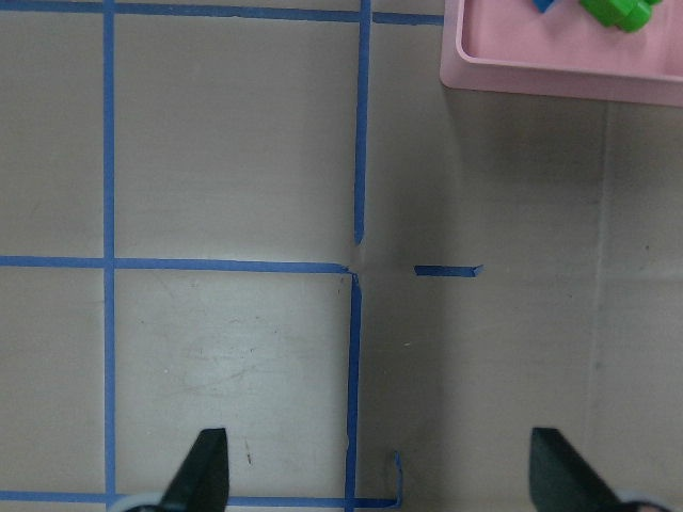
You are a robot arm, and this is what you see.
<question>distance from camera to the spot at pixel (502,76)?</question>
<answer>approximately 41.7 centimeters</answer>
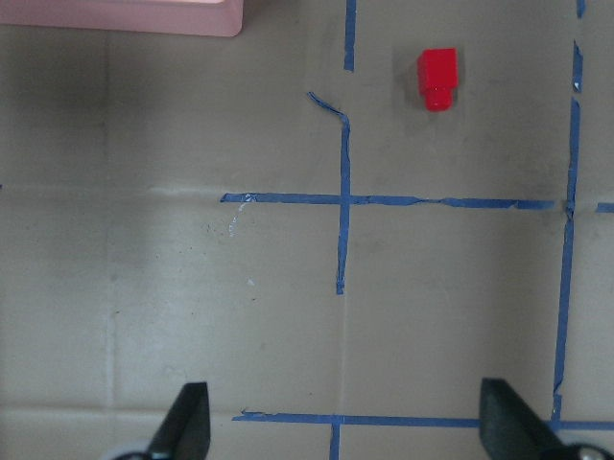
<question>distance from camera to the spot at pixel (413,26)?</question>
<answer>approximately 45.8 centimeters</answer>
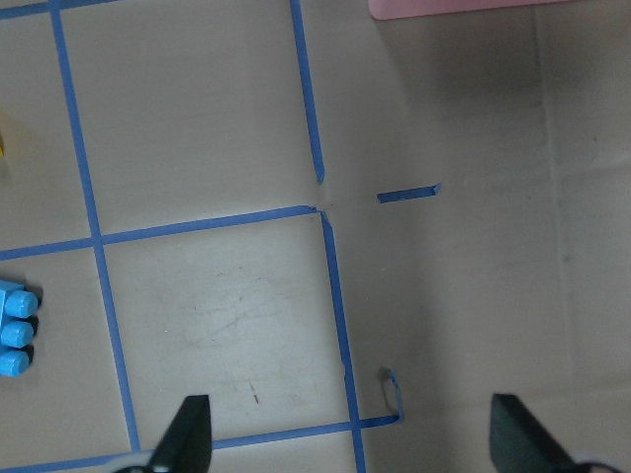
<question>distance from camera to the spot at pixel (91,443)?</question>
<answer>approximately 49.9 centimeters</answer>
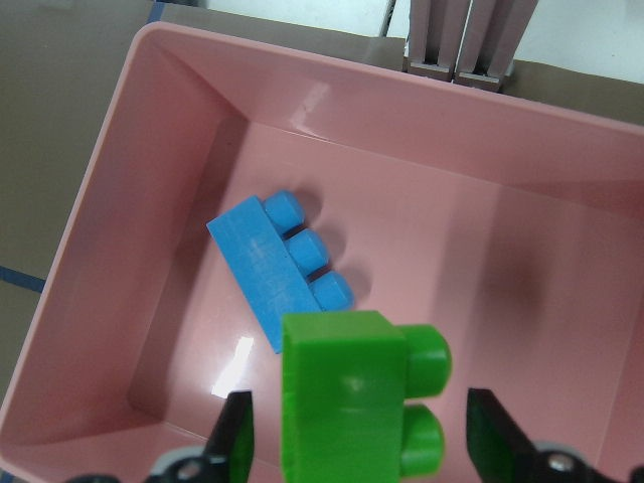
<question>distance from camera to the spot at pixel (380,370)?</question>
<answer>approximately 14.8 centimeters</answer>
